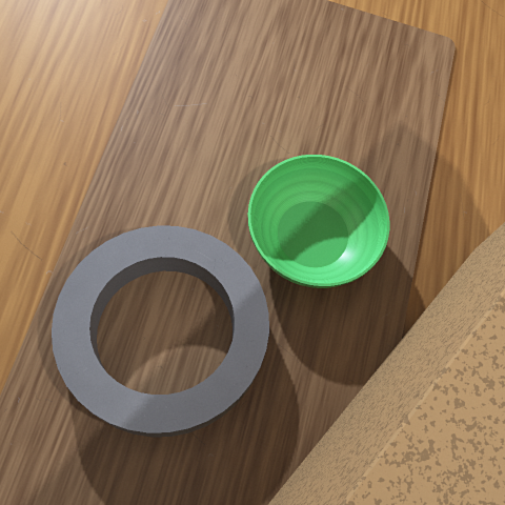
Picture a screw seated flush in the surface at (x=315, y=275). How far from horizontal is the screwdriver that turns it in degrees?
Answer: 52
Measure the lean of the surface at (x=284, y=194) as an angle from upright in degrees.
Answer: 51
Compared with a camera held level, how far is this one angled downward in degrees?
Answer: 69
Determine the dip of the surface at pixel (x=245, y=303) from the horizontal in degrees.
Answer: 0
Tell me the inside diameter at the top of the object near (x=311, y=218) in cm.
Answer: 8.2
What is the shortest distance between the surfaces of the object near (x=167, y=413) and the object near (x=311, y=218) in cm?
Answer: 0.9
